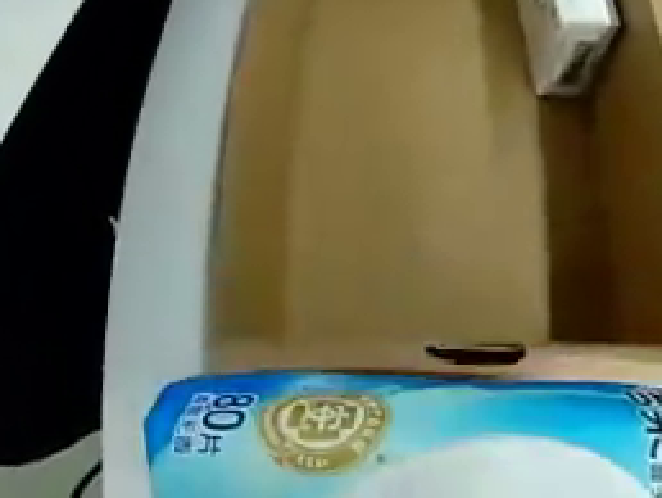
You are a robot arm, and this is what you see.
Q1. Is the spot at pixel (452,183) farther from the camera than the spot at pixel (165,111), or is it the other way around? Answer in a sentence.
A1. Comparing the spot at pixel (452,183) with the spot at pixel (165,111), the object at greater depth is the spot at pixel (165,111).

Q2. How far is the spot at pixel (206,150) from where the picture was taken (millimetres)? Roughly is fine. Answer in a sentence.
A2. Judging by eye, the spot at pixel (206,150) is 283 mm from the camera.

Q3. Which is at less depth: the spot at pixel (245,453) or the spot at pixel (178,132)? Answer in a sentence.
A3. Of the two, the spot at pixel (245,453) and the spot at pixel (178,132), the one nearest the camera is the spot at pixel (245,453).

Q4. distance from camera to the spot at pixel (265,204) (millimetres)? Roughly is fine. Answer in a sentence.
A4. The camera sees the spot at pixel (265,204) at a depth of 225 mm.

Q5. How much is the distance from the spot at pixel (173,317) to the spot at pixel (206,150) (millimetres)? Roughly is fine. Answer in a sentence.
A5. The actual distance between the spot at pixel (173,317) and the spot at pixel (206,150) is close to 90 mm.

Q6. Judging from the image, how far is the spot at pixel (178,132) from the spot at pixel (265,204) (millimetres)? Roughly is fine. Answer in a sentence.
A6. From the spot at pixel (178,132) to the spot at pixel (265,204) it is 99 mm.

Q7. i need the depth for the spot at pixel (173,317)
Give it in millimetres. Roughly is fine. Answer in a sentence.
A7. The camera's distance to the spot at pixel (173,317) comes out to 257 mm.

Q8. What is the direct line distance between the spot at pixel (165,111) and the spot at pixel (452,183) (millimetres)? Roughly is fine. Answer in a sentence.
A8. Taking depth into account, the spot at pixel (165,111) and the spot at pixel (452,183) are 164 mm apart.

